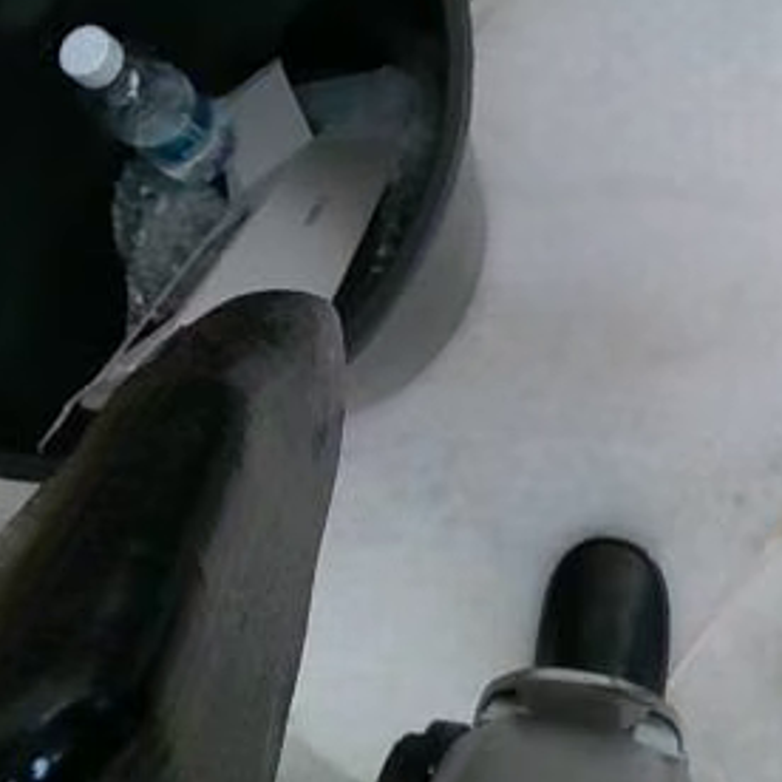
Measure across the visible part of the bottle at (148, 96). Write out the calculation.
Actual size ≈ 4.8 cm
Endpoints: (119, 137), (171, 66)
Size in the image = √((171 − 119)² + (137 − 66)²) = 88 px
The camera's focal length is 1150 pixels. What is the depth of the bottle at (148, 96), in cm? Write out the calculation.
Depth = focal length × actual size ÷ size in the image = 1150 × 4.8 ÷ 88 = 62.7 cm
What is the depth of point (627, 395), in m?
0.672
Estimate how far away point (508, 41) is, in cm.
71.2
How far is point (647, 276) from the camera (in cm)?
68.1
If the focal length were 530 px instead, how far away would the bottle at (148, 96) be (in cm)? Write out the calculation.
Depth = focal length × actual size ÷ size in the image = 530 × 4.8 ÷ 88 = 28.9 cm
